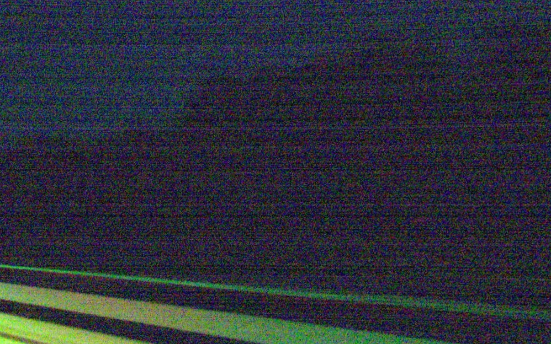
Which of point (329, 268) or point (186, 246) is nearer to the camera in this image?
point (329, 268)

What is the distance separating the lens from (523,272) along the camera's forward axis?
20.3 m

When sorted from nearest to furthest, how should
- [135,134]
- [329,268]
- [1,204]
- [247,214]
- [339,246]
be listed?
[329,268], [339,246], [247,214], [135,134], [1,204]

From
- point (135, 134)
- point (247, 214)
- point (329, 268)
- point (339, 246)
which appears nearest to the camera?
point (329, 268)

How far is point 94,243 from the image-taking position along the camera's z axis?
32.5 metres

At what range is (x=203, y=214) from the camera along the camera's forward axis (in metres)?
33.2

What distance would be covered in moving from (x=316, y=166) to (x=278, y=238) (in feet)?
14.8

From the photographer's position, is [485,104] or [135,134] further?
[135,134]

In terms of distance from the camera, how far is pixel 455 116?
28747 mm

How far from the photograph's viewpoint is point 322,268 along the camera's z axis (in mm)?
23578

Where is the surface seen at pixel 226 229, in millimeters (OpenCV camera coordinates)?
(-2861, 3180, 31642)

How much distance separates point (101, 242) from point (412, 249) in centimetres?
2011

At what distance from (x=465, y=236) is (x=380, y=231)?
12.9 feet

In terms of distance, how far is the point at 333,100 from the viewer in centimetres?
3286

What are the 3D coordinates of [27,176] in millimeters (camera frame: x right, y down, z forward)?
(-21171, 241, 44645)

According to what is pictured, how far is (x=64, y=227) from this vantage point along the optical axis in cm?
4038

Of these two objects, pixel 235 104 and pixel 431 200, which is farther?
pixel 235 104

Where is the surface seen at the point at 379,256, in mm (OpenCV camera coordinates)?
(4068, 3334, 23009)

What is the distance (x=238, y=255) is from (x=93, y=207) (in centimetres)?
1866

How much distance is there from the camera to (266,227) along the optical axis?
1179 inches

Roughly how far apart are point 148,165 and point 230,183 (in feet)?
28.6

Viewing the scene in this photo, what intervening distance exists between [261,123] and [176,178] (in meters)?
7.31

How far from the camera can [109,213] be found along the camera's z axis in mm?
36735
